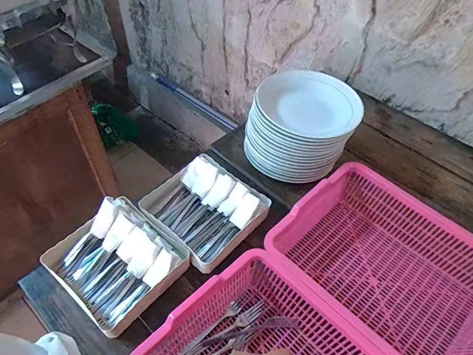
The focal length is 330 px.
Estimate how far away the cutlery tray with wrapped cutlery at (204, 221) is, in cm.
71.5
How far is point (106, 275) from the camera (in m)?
0.604
